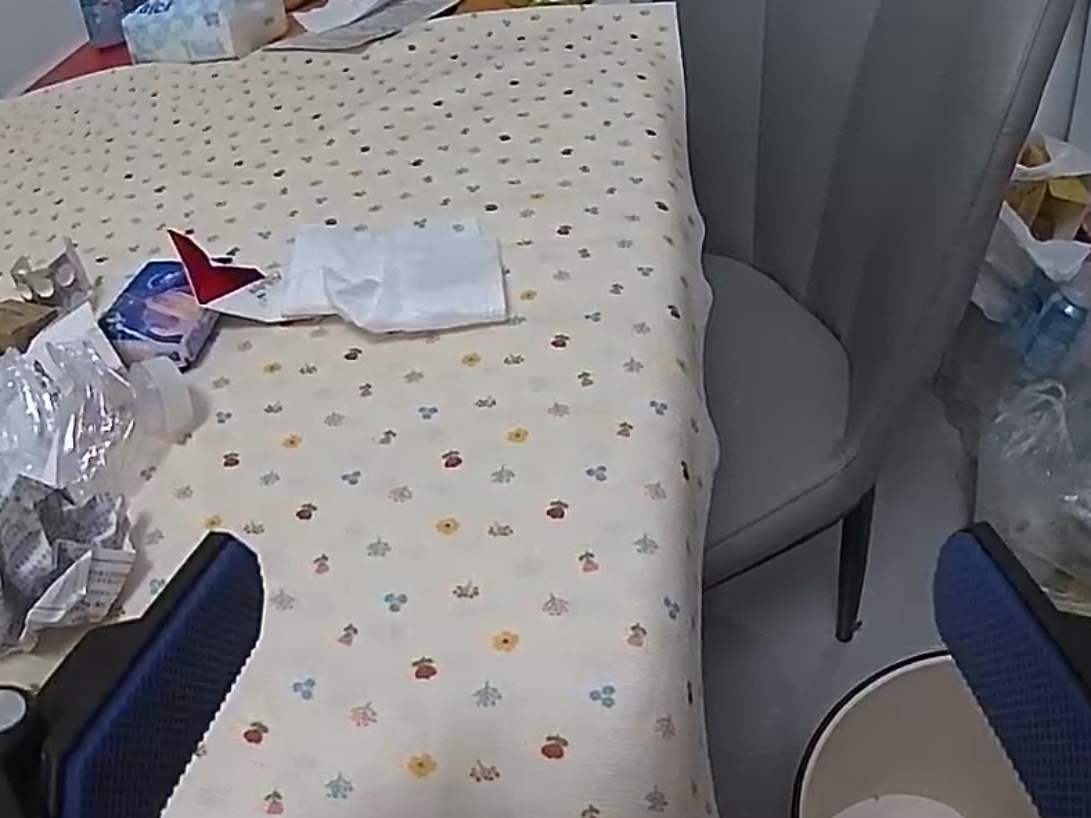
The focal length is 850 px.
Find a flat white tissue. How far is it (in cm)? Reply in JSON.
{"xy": [395, 277], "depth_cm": 37.1}
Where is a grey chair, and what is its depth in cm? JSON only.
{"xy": [859, 118], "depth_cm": 73.1}
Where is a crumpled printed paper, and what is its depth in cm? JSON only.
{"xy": [35, 561], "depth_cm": 21.8}
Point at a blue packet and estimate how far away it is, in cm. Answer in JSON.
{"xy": [159, 319], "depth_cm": 34.5}
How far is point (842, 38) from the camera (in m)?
0.740
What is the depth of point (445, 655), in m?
0.236
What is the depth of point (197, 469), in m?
0.302
